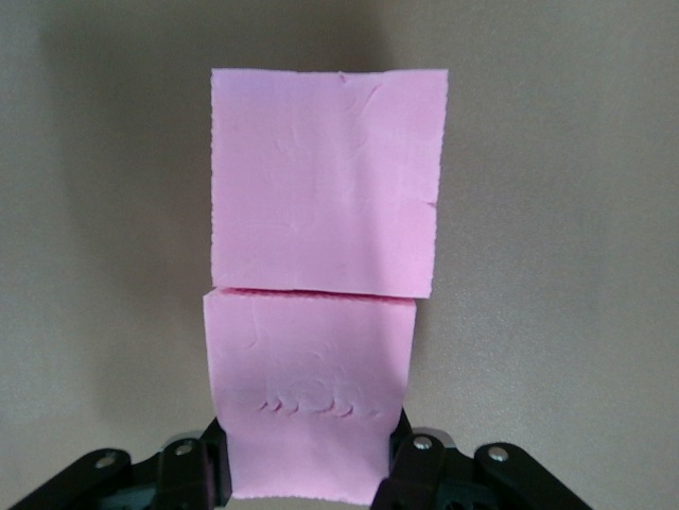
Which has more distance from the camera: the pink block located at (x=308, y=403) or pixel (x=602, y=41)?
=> Pixel (x=602, y=41).
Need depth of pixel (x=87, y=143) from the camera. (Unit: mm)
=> 175 mm.
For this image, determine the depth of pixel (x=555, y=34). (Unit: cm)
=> 15.2 cm.
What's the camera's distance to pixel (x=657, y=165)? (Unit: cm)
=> 15.6 cm.
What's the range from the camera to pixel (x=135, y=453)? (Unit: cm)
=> 19.5 cm.
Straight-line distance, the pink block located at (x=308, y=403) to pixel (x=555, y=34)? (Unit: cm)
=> 15.7 cm.
